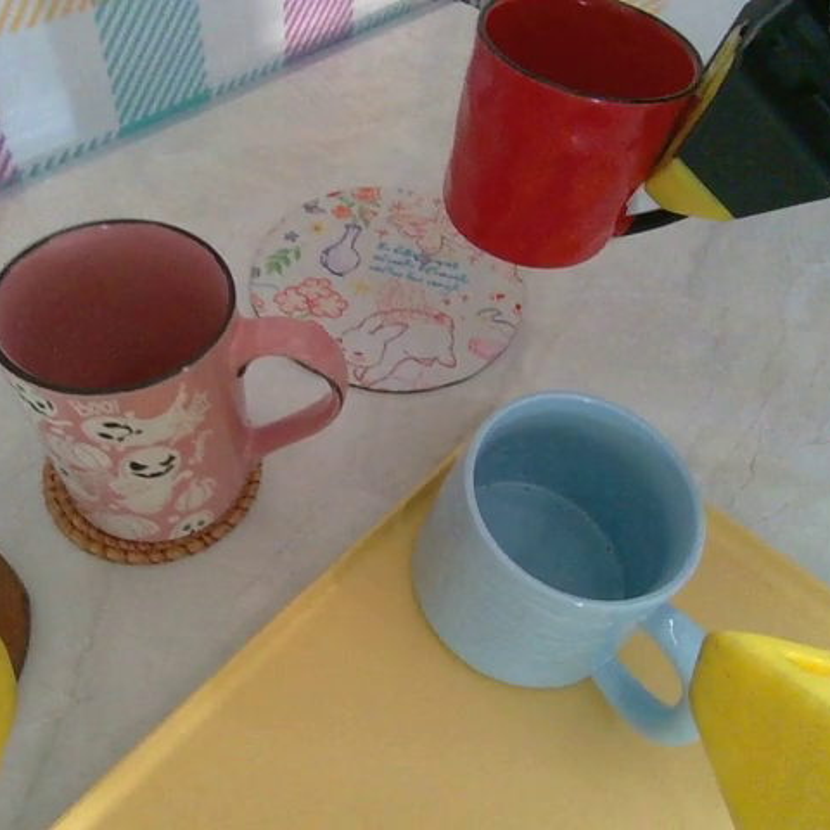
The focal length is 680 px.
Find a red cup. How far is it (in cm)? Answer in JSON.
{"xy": [576, 95], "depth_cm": 23.4}
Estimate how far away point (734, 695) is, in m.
0.085
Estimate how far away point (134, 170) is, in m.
0.483
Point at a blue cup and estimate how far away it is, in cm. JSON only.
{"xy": [561, 536], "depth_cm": 32.6}
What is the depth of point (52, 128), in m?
0.488
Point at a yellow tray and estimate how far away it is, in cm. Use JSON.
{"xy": [346, 721], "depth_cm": 27.7}
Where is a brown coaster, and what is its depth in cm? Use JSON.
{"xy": [92, 540], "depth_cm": 31.4}
